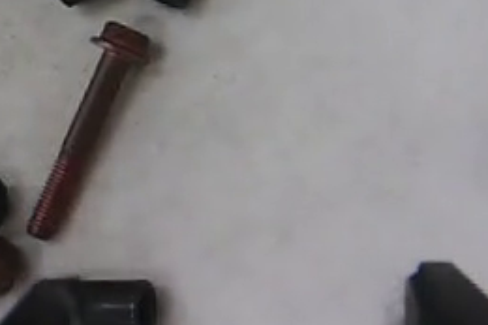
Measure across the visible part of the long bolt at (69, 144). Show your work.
Real size: about 7.3 cm
Opposite edges: (26, 226), (131, 29)
Size in the image = sqrt((131 - 26)^2 + (226 - 29)^2) = 223 px
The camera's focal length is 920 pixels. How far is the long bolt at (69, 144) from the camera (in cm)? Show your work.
Depth = focal length * real size / size in the image = 920 * 7.3 / 223 = 30.1 cm
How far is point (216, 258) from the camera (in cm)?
28.0
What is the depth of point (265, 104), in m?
0.289
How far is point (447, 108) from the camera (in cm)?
27.1
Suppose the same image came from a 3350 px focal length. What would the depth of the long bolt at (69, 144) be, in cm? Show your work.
Depth = focal length * real size / size in the image = 3350 * 7.3 / 223 = 109.7 cm
